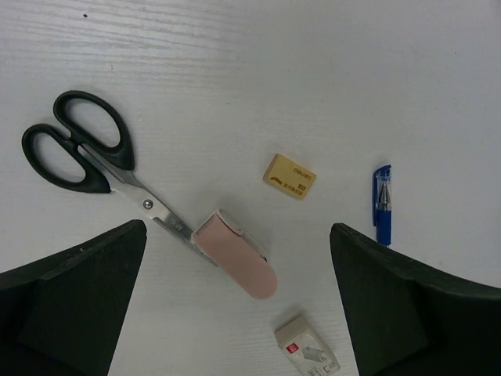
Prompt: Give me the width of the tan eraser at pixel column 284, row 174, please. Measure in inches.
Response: 0.8 inches

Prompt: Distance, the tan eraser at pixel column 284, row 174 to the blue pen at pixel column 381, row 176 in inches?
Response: 3.1 inches

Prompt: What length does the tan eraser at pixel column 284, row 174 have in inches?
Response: 1.3 inches

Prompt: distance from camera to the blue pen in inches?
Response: 9.3 inches

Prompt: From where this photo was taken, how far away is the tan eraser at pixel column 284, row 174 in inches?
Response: 8.6 inches

